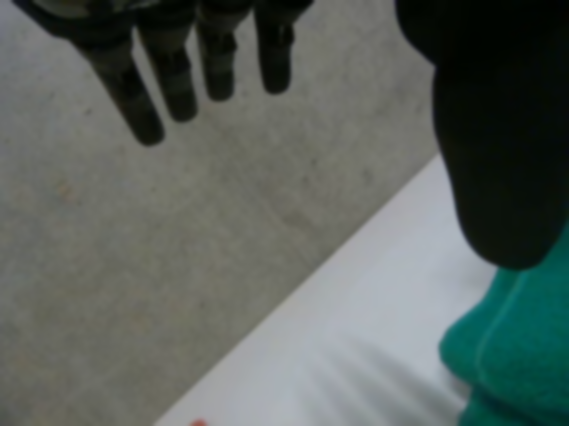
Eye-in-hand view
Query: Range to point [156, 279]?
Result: 24.5 in
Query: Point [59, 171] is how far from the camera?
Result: 23.1 in
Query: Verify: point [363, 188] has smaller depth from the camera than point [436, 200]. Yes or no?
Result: no
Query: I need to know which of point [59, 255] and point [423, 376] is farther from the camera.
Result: point [59, 255]
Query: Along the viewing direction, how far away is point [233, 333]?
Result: 25.8 in
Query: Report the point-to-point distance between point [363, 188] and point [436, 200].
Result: 7.5 in
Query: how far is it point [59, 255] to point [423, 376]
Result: 22.9 in
